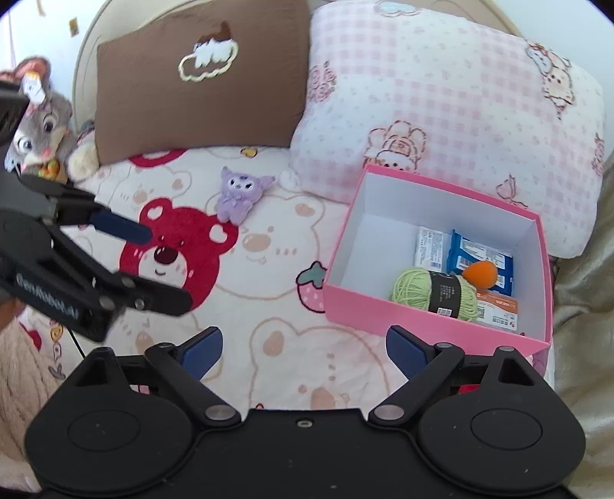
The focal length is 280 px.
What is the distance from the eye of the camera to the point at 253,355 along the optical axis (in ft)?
1.211

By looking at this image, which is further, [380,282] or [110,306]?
[380,282]

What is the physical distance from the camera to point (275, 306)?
0.407 meters

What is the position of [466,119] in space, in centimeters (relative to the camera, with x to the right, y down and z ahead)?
(26.0, -23.3, 36.1)

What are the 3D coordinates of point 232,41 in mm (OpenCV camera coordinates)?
(-132, -417, 399)

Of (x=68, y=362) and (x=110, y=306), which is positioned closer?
(x=110, y=306)

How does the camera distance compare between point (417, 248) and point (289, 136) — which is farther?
point (289, 136)

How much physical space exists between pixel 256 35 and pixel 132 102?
0.353 meters

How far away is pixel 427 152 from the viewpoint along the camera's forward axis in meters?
0.404

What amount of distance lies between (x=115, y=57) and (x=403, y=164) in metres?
0.757

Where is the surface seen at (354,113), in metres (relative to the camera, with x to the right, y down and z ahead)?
(0.083, -0.250, 0.417)

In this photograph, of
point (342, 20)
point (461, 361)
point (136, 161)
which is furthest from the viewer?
point (136, 161)

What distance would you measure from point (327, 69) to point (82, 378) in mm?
511

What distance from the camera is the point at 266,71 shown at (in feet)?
1.425

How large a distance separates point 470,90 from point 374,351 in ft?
1.407

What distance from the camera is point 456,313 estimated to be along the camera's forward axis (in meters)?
0.311

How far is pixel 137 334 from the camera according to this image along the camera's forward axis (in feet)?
1.273

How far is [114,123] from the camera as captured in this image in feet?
1.807

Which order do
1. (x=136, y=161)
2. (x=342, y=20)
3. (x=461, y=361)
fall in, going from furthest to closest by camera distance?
(x=136, y=161)
(x=342, y=20)
(x=461, y=361)

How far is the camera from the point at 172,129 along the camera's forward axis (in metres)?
0.555

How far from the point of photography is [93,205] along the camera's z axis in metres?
0.173

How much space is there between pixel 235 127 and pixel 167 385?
584mm

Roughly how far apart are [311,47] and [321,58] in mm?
38
